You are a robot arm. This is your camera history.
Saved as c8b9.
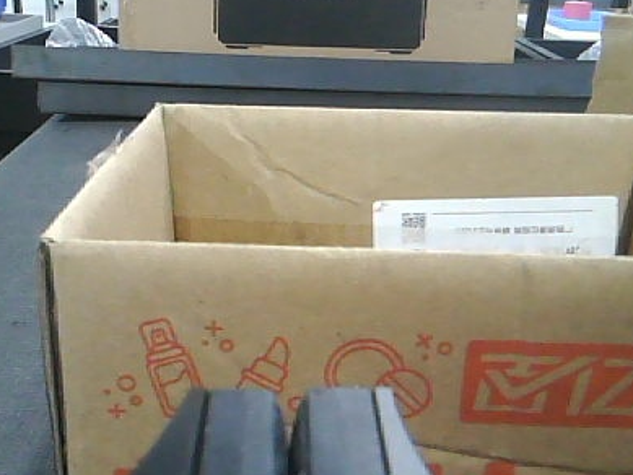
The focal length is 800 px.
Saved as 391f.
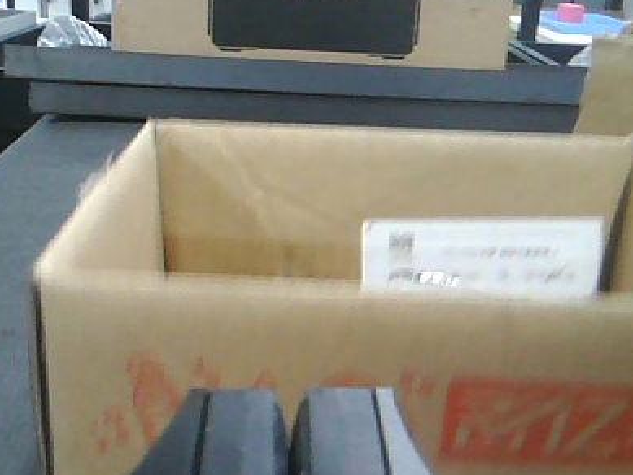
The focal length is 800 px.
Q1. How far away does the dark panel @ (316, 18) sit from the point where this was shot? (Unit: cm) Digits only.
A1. 94.6

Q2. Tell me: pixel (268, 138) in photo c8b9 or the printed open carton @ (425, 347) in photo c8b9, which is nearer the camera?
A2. printed open carton @ (425, 347) in photo c8b9

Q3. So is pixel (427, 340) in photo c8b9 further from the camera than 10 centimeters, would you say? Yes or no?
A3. yes

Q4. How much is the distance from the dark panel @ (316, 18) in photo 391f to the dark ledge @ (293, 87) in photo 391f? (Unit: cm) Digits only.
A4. 8.8

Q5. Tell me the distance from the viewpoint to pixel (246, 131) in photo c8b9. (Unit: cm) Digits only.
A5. 34.6

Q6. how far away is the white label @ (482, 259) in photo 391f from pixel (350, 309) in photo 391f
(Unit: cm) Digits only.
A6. 15.6

